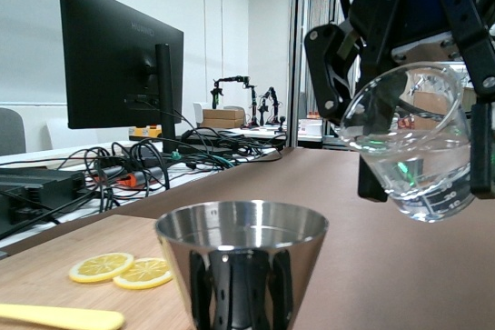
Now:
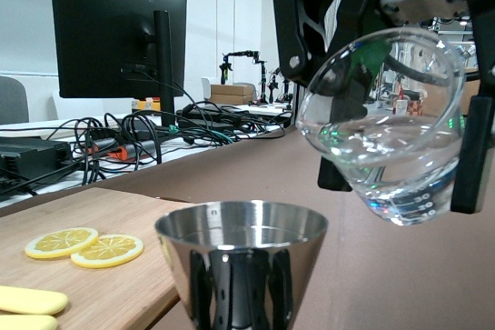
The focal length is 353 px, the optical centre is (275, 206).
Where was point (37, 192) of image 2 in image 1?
[60, 220]
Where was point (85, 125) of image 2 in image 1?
[94, 154]
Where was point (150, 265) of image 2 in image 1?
hidden
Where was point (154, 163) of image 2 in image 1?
[163, 188]
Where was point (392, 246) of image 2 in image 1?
[401, 259]
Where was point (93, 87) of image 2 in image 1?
[99, 118]
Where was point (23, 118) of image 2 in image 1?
[20, 148]
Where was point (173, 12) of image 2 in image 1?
[173, 44]
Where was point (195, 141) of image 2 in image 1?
[197, 166]
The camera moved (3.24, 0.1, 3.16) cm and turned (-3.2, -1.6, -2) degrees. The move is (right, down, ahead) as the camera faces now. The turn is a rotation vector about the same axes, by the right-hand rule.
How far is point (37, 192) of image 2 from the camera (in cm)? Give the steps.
Match in image 1: (60, 220)
Lens distortion: small
With the camera's turn undone = (60, 220) rotated by (3.2, 1.6, 2) degrees = (73, 193)
Parallax in x = 73 - 37 = 36 px
Pixels from centre = 73 - 275 = -202 px
Depth = (focal length * move right - pixels from centre * move ahead) / parallax = (353 * 3.24 - (-202) * 3.16) / 36 = (1143.72 - (-638.32)) / 36 = 1782.04 / 36 = 49.5 cm
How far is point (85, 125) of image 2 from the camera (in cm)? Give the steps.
Match in image 1: (94, 154)
Lens distortion: small
With the camera's turn undone = (94, 154) rotated by (3.2, 1.6, 2) degrees = (107, 128)
Parallax in x = 107 - 85 = 22 px
Pixels from centre = 107 - 275 = -168 px
Depth = (focal length * move right - pixels from centre * move ahead) / parallax = (353 * 3.24 - (-168) * 3.16) / 22 = (1143.72 - (-530.88)) / 22 = 1674.6 / 22 = 76.1 cm
